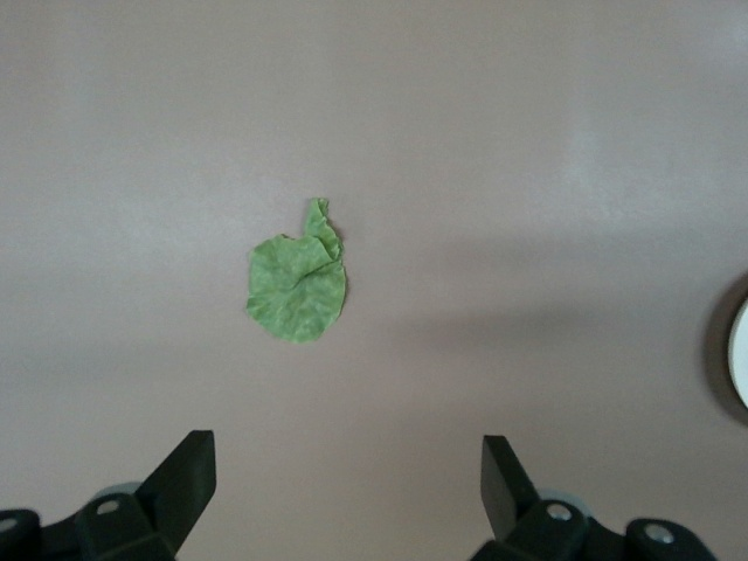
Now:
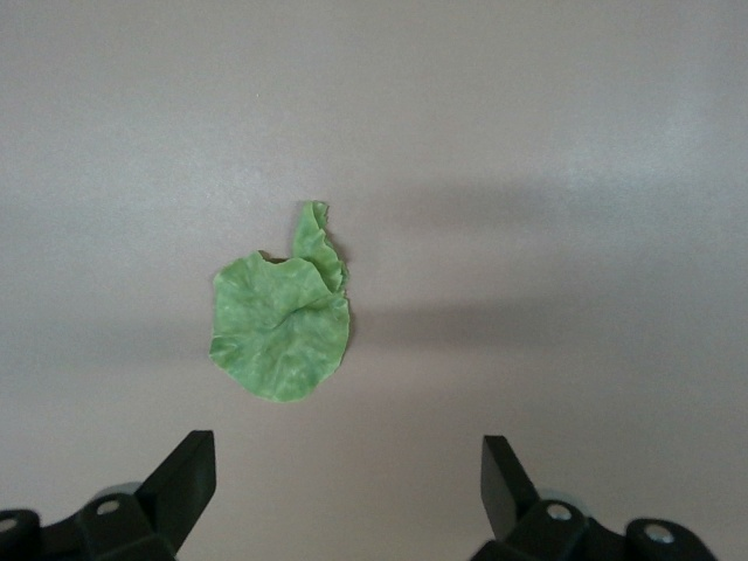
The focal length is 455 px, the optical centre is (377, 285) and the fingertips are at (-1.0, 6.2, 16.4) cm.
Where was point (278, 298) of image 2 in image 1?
[295, 265]
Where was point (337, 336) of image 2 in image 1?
[336, 291]
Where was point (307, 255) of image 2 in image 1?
[315, 234]
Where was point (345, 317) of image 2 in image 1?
[342, 278]
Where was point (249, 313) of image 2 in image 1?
[274, 278]
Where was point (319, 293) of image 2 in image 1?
[323, 260]
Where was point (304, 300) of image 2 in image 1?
[313, 266]
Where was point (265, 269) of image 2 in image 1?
[286, 245]
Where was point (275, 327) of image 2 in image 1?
[292, 287]
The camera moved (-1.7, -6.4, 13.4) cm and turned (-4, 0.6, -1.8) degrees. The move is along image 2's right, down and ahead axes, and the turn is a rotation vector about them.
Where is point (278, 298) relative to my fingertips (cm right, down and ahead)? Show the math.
Same point in image 1: (295, 265)
Lens distortion: small
Corrected for the turn = (295, 265) rotated by (4, -0.6, 1.8) degrees = (291, 230)
Disparity in y = 230 - 298 = -68 px
Pixels from centre = 230 - 285 = -55 px
Depth = (focal length * move down - pixels from centre * move ahead) / disparity = (455 * (-6.4) - (-55) * 13.4) / (-68) = (-2912 - (-737)) / (-68) = -2175 / (-68) = 32.0 cm
Right of the camera = (x - centre x) * depth / focal length = (278 - 377) * 32.0 / 455 = -7.0 cm
Down from the camera = (y - centre y) * depth / focal length = (298 - 285) * 32.0 / 455 = 0.9 cm
From the fingertips = (right, down, depth) - fingertips = (-7.0, 0.9, 32.0) - (-1.0, 6.2, 16.4) = (-6.0, -5.3, 15.6) cm
If I closed now, would that point be between the fingertips? no
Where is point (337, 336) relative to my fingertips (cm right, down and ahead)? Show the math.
Same point in image 1: (336, 291)
Lens distortion: small
Corrected for the turn = (336, 291) rotated by (4, -0.6, 1.8) degrees = (331, 258)
Disparity in y = 258 - 336 = -78 px
Pixels from centre = 258 - 285 = -27 px
Depth = (focal length * move down - pixels from centre * move ahead) / disparity = (455 * (-6.4) - (-27) * 13.4) / (-78) = (-2912 - (-361.8)) / (-78) = -2550.2 / (-78) = 32.7 cm
Right of the camera = (x - centre x) * depth / focal length = (337 - 377) * 32.7 / 455 = -2.9 cm
Down from the camera = (y - centre y) * depth / focal length = (336 - 285) * 32.7 / 455 = 3.7 cm
From the fingertips = (right, down, depth) - fingertips = (-2.9, 3.7, 32.7) - (-1.0, 6.2, 16.4) = (-1.9, -2.5, 16.3) cm
If I closed now, would that point be between the fingertips? no
